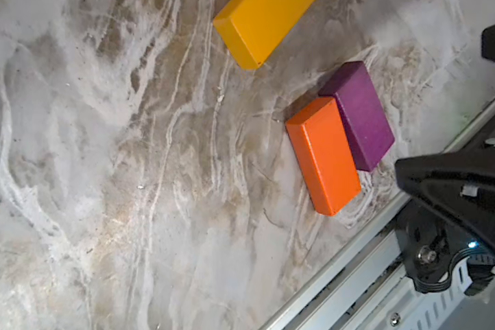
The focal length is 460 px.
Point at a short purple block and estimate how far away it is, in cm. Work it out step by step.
Location: (350, 88)
Edge pixels: (337, 70), (381, 158)
Size in pixels = √((381 − 337)² + (158 − 70)²) = 98 px
Physical size ≈ 6.1 cm
Depth = focal length × physical size ÷ size in pixels = 460 × 6.1 ÷ 98 = 28.6 cm
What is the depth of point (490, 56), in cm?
24.2
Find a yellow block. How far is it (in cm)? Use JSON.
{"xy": [259, 16], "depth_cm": 22.7}
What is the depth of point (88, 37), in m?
0.200
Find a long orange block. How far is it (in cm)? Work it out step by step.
Location: (314, 127)
Edge pixels: (307, 106), (343, 206)
Size in pixels = √((343 − 307)² + (206 − 106)²) = 106 px
Physical size ≈ 6.3 cm
Depth = focal length × physical size ÷ size in pixels = 460 × 6.3 ÷ 106 = 27.3 cm
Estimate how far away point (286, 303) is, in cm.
29.0
